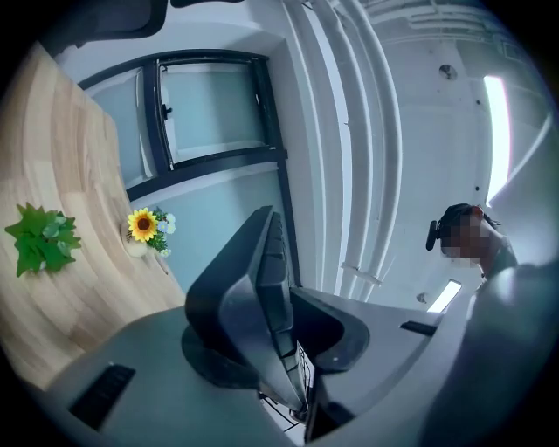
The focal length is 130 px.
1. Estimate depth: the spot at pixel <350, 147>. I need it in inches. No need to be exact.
30 in
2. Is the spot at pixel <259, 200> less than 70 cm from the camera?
Nope
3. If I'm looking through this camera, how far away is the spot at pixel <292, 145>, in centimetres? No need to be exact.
93 cm
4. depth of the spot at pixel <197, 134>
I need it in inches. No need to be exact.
28 in
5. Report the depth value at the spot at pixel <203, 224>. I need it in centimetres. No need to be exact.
89 cm
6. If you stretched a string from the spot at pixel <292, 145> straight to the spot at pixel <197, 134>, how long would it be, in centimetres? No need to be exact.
68 cm
